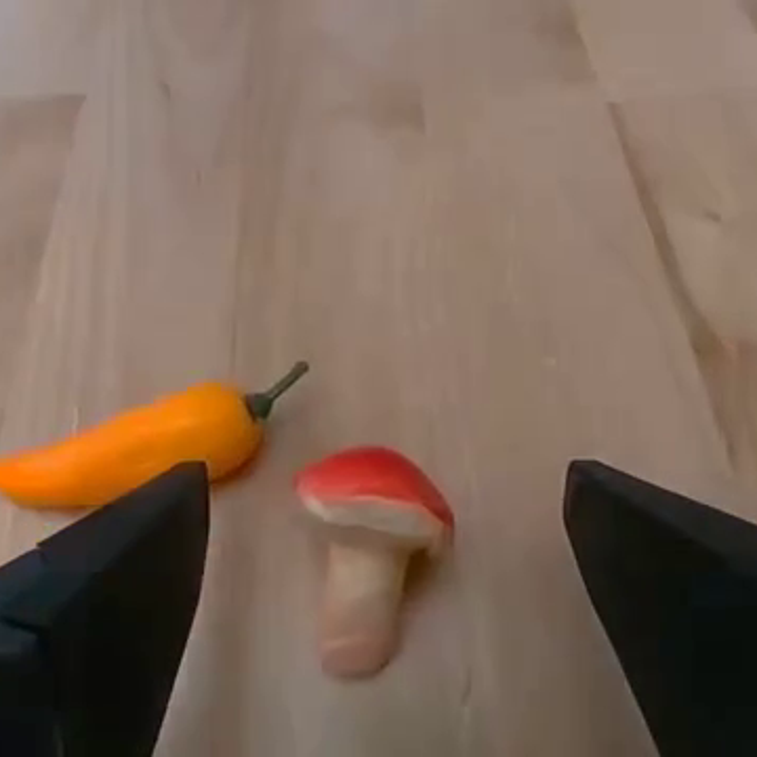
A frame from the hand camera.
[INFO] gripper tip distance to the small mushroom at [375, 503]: 9mm
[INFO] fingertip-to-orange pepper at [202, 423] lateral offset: left: 32mm
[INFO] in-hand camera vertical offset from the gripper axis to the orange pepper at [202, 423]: up: 8mm
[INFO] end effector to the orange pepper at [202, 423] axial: 14mm
